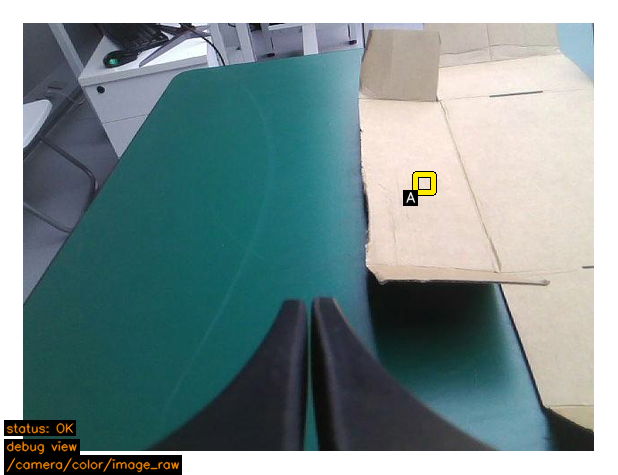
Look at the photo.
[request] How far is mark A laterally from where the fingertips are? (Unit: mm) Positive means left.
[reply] -119
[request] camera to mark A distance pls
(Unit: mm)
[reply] 435
